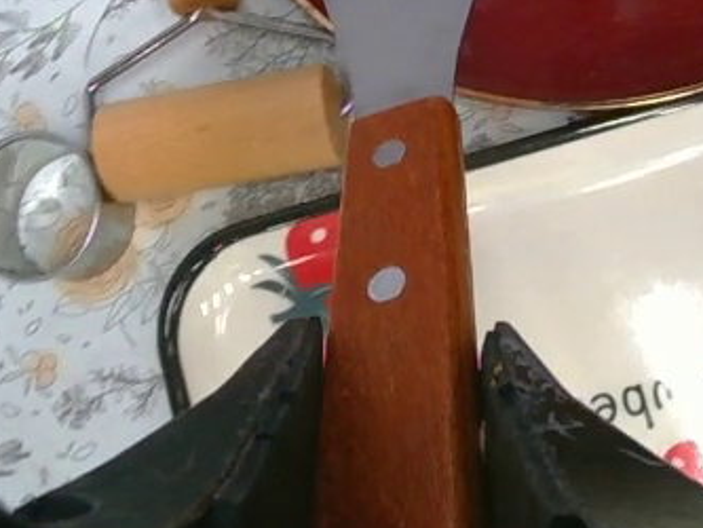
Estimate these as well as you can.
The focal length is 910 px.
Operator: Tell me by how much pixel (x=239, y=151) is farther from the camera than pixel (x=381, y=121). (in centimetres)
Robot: 19.2 cm, approximately.
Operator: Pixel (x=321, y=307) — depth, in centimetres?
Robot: About 36.3 cm.
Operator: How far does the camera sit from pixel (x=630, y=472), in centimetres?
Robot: Close to 8.3 cm.
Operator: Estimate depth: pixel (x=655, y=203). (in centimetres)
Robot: Around 33.6 cm.
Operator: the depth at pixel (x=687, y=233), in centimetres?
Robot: Looks like 33.2 cm.
